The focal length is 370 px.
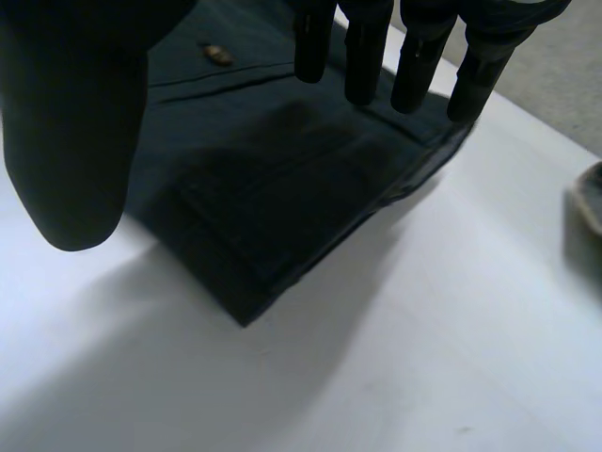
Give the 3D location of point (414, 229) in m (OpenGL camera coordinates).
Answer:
(0.074, -0.004, -0.234)

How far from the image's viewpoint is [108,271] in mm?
141

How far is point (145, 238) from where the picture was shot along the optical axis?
0.157 metres

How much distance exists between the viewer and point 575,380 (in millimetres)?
197

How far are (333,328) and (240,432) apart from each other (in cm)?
5.8

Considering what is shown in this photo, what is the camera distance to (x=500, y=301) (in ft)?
0.714

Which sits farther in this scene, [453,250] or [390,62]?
[390,62]

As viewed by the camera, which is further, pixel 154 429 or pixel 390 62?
pixel 390 62

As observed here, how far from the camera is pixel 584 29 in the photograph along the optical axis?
50.3 centimetres

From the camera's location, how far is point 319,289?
0.174m

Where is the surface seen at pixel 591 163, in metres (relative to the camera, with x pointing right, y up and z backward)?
(0.409, 0.083, -0.512)

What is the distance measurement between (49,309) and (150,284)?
0.034 metres

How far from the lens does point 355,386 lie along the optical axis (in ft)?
0.483

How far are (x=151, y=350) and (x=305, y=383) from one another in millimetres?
57

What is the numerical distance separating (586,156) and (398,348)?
53.9 cm

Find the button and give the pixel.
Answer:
(216, 54)

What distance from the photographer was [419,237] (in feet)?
0.754

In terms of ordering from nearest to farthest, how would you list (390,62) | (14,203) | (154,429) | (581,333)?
(154,429) < (14,203) < (581,333) < (390,62)
